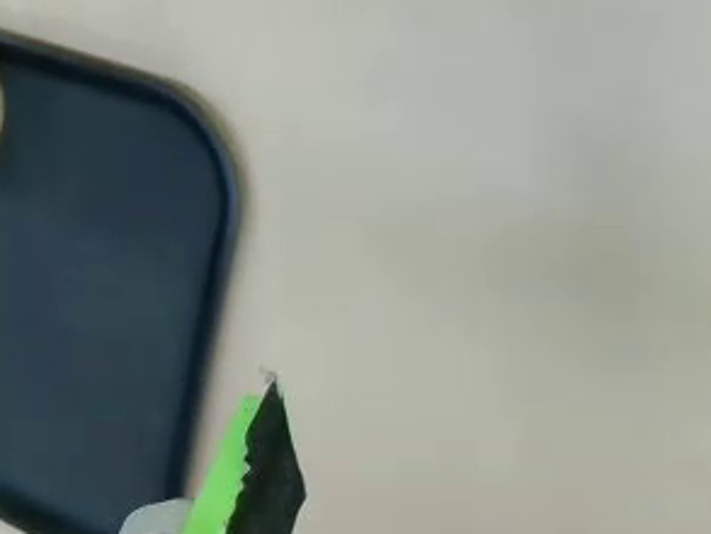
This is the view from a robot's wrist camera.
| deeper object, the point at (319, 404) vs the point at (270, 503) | The point at (319, 404). |
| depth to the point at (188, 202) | 42.0cm. |
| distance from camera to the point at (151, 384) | 44.5cm. |
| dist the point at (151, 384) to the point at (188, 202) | 9.7cm. |
